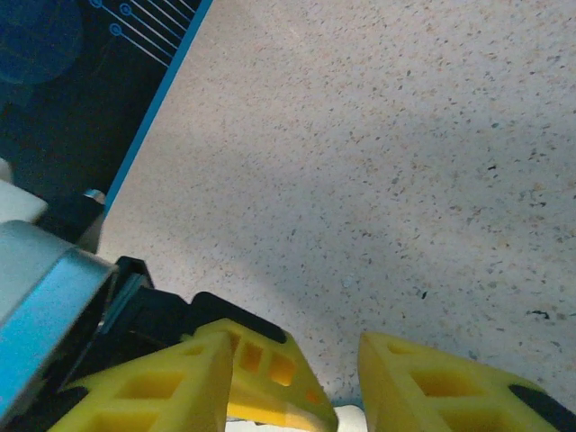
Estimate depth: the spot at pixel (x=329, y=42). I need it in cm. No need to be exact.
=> That's 32 centimeters.
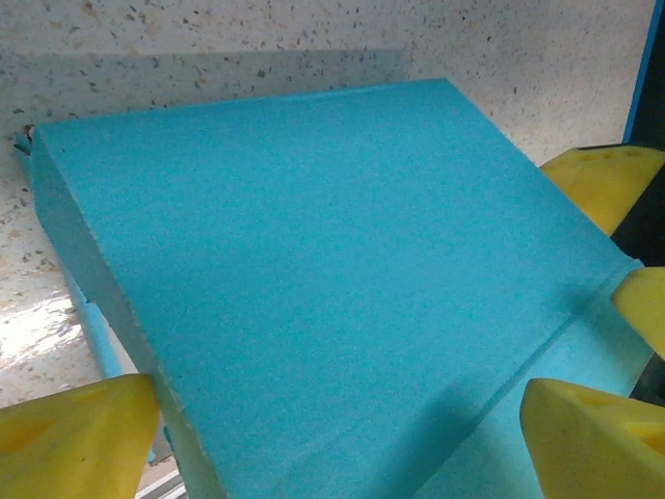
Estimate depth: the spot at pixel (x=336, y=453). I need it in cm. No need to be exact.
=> That's 8 centimeters.
